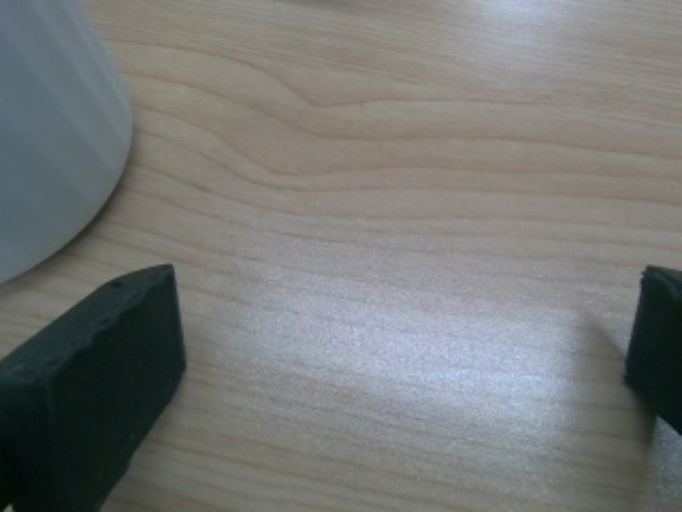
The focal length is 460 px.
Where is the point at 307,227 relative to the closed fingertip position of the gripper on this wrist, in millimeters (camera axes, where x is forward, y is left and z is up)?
(2, 22, 13)

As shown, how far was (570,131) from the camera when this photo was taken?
0.406 ft

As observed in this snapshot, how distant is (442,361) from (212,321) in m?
0.051

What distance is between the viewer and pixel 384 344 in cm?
10.1

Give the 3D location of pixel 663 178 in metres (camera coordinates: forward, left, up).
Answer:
(0.116, -0.084, 0.020)

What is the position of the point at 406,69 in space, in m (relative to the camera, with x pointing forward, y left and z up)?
(0.136, -0.019, 0.055)

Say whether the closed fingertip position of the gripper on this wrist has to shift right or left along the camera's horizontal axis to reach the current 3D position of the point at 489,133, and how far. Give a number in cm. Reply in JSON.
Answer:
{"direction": "right", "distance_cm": 2.6}

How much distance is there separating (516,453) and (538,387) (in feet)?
0.047

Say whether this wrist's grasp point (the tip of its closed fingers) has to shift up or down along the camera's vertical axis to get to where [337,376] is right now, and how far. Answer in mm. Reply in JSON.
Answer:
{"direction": "down", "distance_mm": 19}

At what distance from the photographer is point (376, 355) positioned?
0.100m

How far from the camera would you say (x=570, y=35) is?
0.140 meters

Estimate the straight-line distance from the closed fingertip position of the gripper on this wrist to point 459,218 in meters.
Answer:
0.022

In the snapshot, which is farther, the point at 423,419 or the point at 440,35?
the point at 440,35

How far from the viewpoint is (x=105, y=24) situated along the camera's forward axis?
0.492 feet

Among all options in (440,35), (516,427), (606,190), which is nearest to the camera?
(516,427)

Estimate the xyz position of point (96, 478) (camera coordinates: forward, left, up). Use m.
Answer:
(0.064, 0.033, -0.030)

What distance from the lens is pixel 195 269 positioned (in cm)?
11.0

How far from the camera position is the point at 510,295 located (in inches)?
4.09

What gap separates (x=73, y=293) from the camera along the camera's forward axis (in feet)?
0.356

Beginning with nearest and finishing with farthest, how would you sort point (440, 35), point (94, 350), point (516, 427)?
point (94, 350), point (516, 427), point (440, 35)

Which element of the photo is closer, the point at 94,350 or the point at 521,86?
the point at 94,350

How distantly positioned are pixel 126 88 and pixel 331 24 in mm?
65

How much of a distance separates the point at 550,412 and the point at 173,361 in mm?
75

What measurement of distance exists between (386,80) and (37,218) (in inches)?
3.75

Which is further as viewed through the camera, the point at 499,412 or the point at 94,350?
the point at 499,412

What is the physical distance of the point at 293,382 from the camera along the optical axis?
98 mm

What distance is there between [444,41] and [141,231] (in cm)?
10.3
